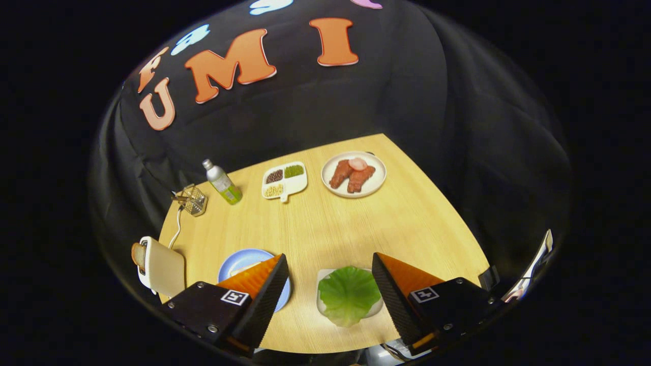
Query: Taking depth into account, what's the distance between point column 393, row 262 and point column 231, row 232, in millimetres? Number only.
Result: 497
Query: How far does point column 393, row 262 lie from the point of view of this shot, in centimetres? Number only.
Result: 11.7
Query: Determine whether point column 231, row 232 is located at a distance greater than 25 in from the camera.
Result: No
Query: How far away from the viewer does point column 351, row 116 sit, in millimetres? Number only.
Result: 597
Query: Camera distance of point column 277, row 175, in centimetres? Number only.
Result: 59.7
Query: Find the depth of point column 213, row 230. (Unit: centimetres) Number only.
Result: 45.6
